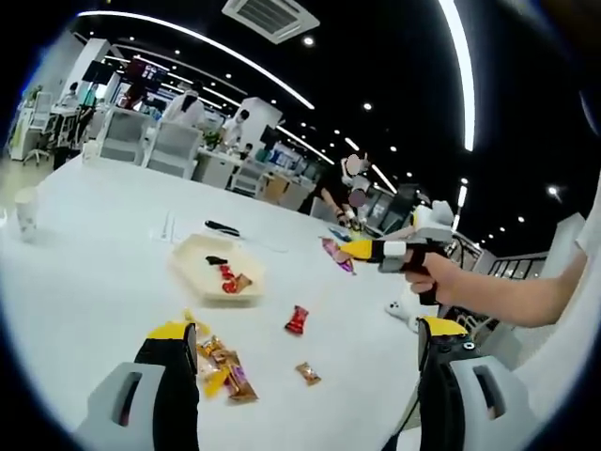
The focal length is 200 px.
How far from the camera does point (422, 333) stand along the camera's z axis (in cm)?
8.8

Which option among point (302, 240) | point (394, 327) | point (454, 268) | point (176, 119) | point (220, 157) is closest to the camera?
point (454, 268)

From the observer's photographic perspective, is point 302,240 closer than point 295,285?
No

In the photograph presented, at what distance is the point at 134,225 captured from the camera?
35.2 cm

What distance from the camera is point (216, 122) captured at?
16.579 feet

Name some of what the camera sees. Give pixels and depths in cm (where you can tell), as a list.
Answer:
- wide white tabletop (103,282)
- shallow pale tray (199,257): 39.8 cm

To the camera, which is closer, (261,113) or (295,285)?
(295,285)

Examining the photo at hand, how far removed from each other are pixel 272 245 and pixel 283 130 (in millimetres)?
5513

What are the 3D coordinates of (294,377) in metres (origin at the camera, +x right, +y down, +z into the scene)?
(-0.016, 0.230, 0.250)

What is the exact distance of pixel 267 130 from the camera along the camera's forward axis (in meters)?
3.501

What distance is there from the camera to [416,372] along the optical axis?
35.3 centimetres

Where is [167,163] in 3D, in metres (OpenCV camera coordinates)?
(-1.206, -0.584, 1.384)

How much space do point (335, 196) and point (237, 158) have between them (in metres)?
2.311

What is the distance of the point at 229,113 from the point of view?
5.370m

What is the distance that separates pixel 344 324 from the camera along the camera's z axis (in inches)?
17.78

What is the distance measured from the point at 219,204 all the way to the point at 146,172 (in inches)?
15.67

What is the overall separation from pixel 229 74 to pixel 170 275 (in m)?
5.653

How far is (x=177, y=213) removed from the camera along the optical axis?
521 mm
